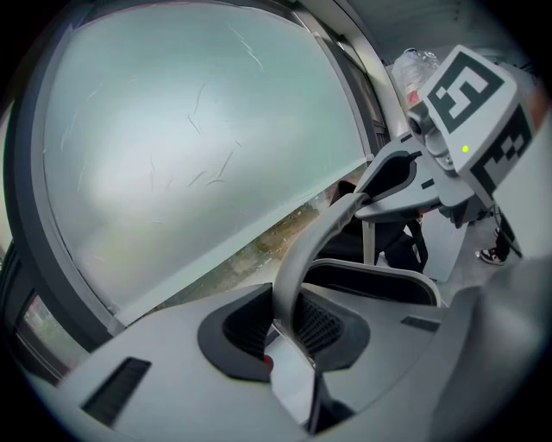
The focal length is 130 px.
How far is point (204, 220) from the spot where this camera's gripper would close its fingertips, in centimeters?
27.9

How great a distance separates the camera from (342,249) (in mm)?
327

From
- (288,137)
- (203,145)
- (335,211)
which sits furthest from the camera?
(288,137)

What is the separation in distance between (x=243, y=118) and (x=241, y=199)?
252 millimetres

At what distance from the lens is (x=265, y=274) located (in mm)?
639

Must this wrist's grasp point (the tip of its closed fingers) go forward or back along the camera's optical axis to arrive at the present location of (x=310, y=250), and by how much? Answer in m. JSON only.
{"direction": "back", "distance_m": 0.022}

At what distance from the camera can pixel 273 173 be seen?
1.354ft

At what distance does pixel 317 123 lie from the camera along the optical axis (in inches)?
20.66

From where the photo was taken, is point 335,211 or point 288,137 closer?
point 335,211

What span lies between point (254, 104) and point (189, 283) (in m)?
0.580

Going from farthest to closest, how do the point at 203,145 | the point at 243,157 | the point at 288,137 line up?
1. the point at 288,137
2. the point at 243,157
3. the point at 203,145

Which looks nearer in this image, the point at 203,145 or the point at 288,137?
the point at 203,145

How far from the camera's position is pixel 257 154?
0.372m

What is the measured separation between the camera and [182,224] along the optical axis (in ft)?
0.912

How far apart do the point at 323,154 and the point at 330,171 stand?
0.316 ft

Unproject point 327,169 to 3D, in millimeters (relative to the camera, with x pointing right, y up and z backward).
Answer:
(246, 243, -586)

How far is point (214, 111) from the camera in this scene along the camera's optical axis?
0.281 m

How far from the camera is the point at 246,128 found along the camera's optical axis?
34.1 centimetres

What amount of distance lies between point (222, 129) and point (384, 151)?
14.69 inches

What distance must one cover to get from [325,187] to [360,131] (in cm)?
73.9

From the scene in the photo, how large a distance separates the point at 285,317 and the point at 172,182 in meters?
0.344

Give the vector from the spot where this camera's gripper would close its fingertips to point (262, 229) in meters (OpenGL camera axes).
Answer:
(-0.052, 0.023, -0.299)

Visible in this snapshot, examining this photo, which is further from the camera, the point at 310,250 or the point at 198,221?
the point at 198,221

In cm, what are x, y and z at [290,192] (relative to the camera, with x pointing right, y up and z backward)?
(4.9, 9.6, -46.1)

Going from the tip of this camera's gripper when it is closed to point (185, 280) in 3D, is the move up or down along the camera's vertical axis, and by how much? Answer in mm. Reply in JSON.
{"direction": "down", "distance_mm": 108}

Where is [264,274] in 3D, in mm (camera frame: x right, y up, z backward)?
(-62, -280, -639)

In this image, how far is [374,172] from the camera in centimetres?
13.1
